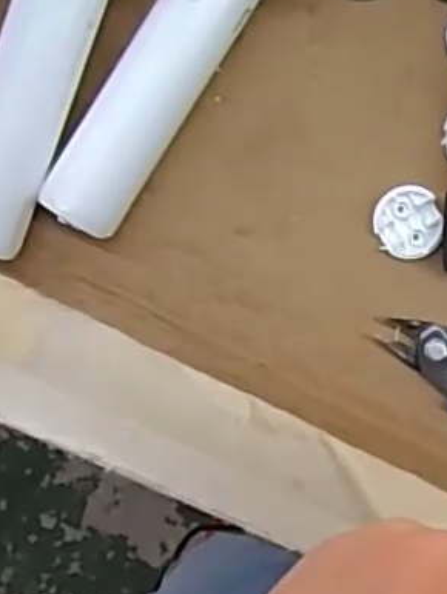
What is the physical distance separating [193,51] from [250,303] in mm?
78

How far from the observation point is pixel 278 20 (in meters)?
0.286

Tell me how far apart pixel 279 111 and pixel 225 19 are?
0.115 ft

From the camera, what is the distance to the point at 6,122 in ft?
0.876

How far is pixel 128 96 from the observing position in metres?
0.266

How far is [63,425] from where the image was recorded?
0.943ft

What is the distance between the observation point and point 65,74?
0.879 ft

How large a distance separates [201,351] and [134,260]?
1.38 inches

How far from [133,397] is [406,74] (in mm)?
133

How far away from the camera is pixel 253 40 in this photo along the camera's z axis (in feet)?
0.939

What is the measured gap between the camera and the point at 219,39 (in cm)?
26.6

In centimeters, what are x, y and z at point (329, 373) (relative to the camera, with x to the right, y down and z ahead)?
(3.3, 2.4, 28.3)

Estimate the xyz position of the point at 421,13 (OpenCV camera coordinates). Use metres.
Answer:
(0.063, -0.090, 0.285)

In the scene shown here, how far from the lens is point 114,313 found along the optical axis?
0.941ft

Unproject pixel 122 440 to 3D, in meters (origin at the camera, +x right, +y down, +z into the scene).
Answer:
(-0.031, 0.045, 0.286)

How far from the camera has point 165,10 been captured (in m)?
0.261

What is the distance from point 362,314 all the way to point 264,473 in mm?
58

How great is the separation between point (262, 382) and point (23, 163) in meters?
0.097
